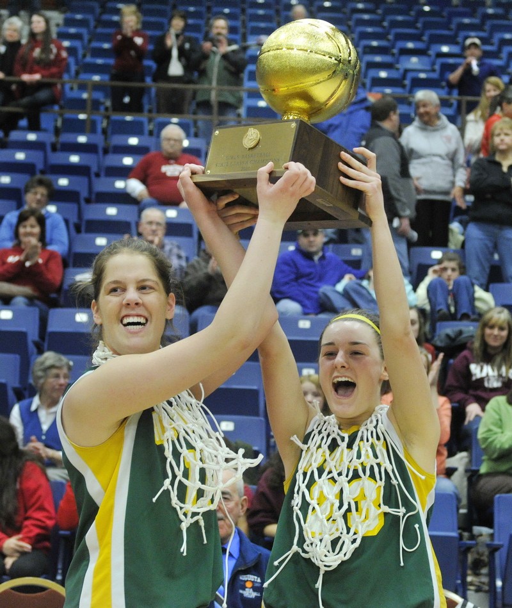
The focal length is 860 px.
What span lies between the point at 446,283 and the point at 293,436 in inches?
173

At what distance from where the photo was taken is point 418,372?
2.05m

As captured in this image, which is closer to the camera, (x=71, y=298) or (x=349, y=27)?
(x=71, y=298)

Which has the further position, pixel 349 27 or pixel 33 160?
pixel 349 27

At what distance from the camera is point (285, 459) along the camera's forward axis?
2254mm

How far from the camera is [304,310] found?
6.38m

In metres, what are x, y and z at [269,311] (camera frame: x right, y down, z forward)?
(0.03, 0.02, 2.15)

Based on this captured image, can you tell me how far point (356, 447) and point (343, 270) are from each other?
453 centimetres

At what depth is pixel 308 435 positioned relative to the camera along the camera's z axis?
2.25m

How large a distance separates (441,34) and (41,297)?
27.2ft

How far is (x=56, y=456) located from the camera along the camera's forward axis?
15.2 ft

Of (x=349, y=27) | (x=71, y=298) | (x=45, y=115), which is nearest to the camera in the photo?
(x=71, y=298)

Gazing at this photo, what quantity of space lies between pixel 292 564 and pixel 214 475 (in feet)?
1.07

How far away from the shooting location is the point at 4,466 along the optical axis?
4.20 metres

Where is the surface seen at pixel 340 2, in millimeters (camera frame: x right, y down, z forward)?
(1339, -4797, 13688)

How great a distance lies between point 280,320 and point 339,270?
823 mm

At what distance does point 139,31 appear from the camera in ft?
33.6

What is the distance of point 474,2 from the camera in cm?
1405

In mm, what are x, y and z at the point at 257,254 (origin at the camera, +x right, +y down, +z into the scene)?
(3, -109, 1875)

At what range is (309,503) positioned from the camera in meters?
2.09

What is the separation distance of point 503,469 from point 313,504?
277 centimetres

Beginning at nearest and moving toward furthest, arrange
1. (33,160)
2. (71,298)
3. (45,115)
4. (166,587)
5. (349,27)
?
(166,587) → (71,298) → (33,160) → (45,115) → (349,27)

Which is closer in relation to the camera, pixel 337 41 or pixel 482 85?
pixel 337 41
